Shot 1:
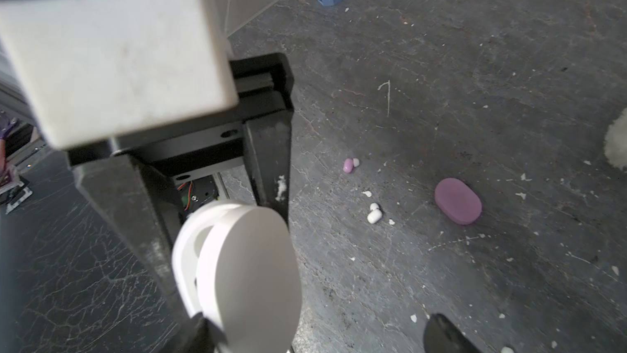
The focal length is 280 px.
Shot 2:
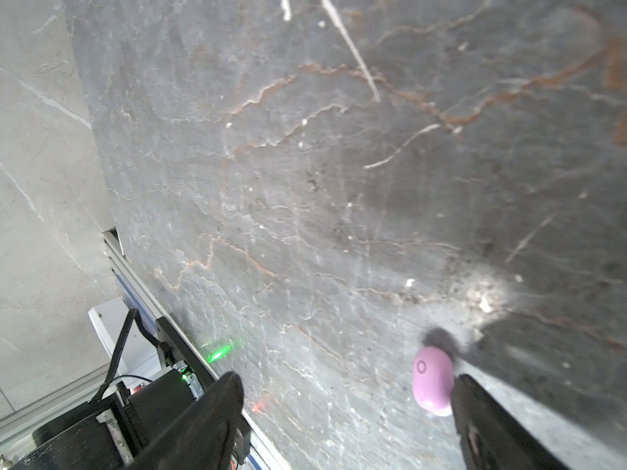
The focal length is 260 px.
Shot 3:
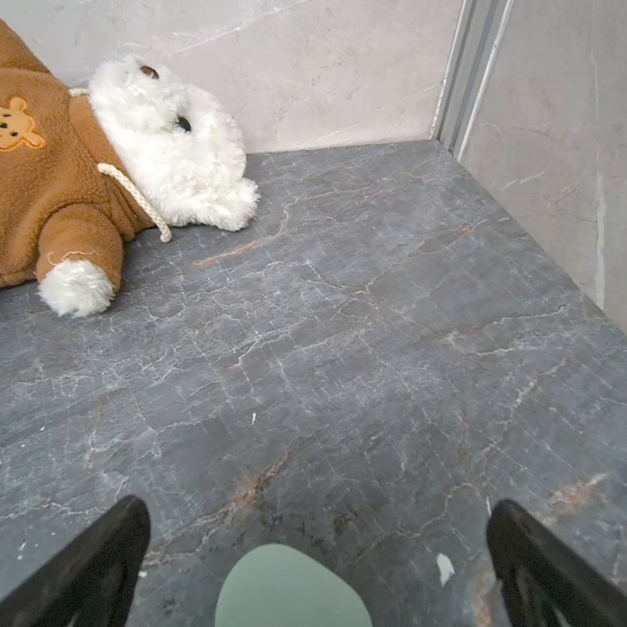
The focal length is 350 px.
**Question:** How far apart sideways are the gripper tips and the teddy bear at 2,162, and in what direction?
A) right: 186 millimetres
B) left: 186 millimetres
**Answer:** B)

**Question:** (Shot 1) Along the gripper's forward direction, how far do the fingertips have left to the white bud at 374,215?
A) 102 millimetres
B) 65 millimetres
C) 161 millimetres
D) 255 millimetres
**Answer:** D)

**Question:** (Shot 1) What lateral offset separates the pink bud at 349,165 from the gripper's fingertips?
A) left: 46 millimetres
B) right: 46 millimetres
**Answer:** B)

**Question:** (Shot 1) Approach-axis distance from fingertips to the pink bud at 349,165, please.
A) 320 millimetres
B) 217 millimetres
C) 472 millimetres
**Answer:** A)

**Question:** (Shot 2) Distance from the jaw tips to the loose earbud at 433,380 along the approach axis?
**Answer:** 7 millimetres.

